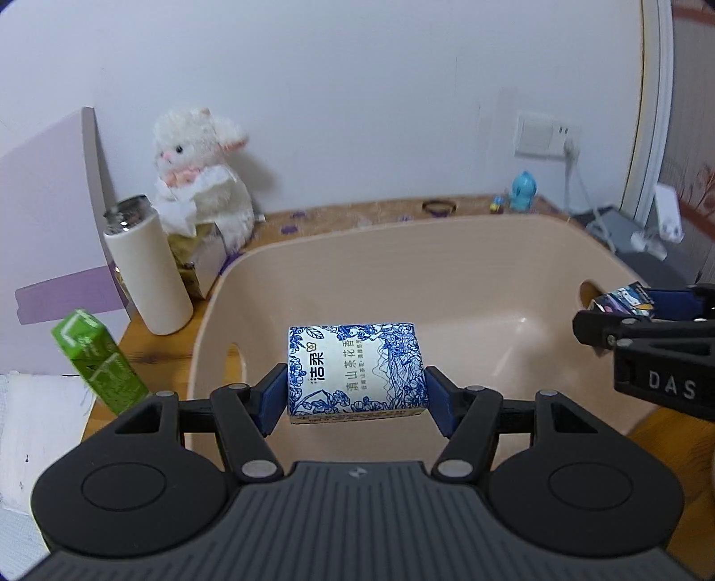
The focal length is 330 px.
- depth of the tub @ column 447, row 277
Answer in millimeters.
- 291 mm
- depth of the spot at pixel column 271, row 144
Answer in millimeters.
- 514 mm
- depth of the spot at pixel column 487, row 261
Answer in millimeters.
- 288 mm
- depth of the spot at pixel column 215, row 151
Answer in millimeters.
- 421 mm
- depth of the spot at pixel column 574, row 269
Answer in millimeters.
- 257 mm
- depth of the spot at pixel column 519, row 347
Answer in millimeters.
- 298 mm
